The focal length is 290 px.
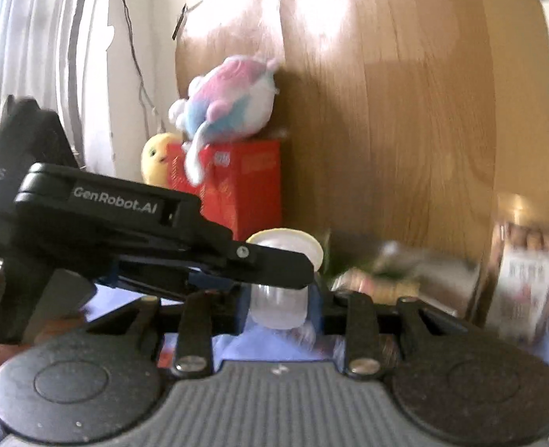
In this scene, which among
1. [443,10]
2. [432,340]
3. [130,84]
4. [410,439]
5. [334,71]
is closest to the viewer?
[410,439]

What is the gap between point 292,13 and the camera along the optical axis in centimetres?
39.5

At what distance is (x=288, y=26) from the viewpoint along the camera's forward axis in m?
0.411

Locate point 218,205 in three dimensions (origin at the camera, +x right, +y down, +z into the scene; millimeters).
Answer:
(-85, -27, 445)

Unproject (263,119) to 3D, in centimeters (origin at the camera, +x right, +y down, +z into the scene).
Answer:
(-1.7, -15.9, 42.9)

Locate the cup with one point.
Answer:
(286, 243)

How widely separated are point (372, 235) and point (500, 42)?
335 millimetres

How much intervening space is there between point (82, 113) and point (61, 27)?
0.461 metres

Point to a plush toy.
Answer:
(231, 103)

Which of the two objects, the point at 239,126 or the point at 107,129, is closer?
the point at 239,126

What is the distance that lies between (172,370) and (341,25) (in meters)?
0.450

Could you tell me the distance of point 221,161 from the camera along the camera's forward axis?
41.7 centimetres

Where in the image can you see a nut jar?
[529, 272]

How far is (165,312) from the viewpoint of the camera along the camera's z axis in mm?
87

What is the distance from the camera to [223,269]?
0.133 m

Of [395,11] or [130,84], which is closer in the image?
[395,11]

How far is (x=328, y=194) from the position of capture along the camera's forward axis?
463 millimetres

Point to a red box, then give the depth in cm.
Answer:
(242, 186), 42.4 cm

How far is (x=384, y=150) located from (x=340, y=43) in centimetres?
17.1

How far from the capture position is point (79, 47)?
749 millimetres

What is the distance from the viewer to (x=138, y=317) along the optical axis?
0.248 feet
